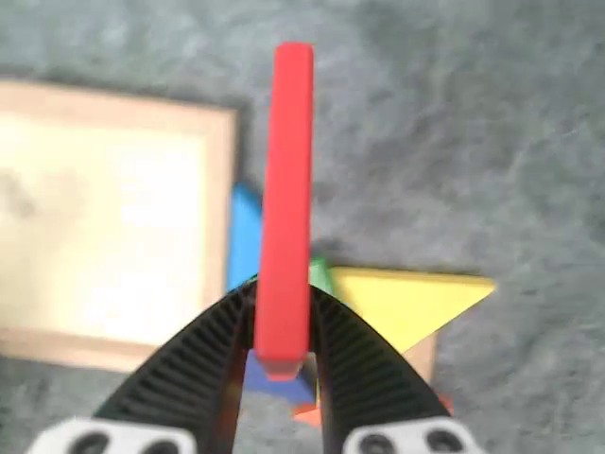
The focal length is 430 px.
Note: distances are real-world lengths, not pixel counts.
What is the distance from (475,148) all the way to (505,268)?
54 mm

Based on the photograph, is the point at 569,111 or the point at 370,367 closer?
the point at 370,367

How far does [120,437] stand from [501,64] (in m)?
0.153

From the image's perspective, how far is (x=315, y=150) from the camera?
161mm

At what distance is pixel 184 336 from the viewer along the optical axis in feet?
0.322

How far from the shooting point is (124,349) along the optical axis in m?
0.189

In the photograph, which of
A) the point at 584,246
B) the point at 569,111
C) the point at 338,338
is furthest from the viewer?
the point at 584,246

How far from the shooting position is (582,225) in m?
0.169

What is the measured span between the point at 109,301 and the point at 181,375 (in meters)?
0.117

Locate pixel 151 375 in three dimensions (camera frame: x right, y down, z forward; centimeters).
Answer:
(-2.9, 3.1, 8.7)

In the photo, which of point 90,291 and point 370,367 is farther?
point 90,291

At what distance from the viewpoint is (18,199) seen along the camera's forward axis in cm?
17.2

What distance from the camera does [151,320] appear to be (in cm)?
19.2

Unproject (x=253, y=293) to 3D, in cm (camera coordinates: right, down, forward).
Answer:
(-1.2, 1.9, 11.4)

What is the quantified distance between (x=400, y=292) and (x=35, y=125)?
6.04 inches

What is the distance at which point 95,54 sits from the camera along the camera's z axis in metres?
0.151

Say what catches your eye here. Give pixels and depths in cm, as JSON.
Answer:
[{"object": "tray", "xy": [223, 179], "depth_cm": 15.7}]

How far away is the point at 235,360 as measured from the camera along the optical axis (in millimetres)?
97
